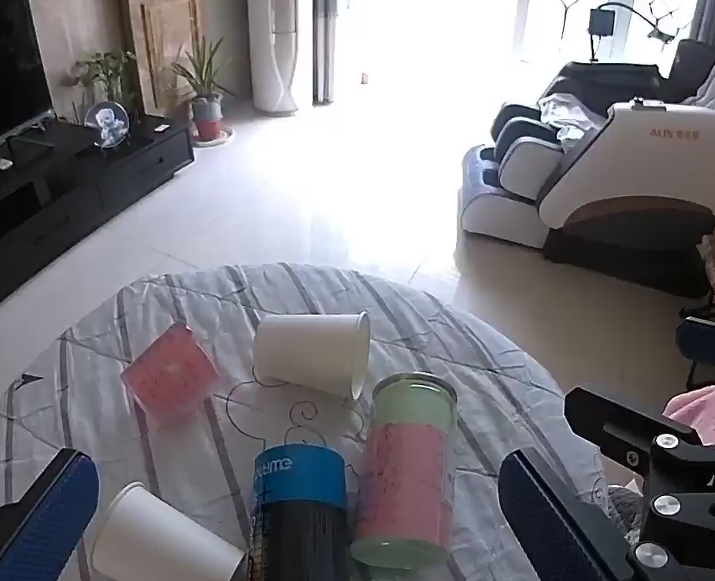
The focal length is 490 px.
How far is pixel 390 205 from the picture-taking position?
1955 millimetres

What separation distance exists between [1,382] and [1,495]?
112.6 cm

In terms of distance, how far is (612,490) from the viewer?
78.7 cm

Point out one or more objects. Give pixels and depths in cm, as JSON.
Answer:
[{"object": "pink box", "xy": [172, 382], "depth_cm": 34.6}]

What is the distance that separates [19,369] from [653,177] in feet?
6.863

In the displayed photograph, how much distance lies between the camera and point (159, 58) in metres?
1.961

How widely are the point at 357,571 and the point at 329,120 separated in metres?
2.550

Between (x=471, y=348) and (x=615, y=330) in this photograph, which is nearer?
(x=471, y=348)

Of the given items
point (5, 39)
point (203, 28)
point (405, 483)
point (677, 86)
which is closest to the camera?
point (405, 483)

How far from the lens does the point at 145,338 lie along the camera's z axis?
432 millimetres

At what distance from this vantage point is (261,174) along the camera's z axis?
6.809 ft

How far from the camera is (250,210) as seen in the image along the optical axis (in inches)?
72.84

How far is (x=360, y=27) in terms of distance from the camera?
275.0 cm

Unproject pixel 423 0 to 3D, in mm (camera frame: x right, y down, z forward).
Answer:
(465, -1817, 2649)

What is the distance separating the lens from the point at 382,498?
28.5 centimetres

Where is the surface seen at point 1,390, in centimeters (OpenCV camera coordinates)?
(-101.8, 28.2, 110.2)

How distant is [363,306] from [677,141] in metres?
1.389

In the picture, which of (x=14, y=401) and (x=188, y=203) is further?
(x=188, y=203)
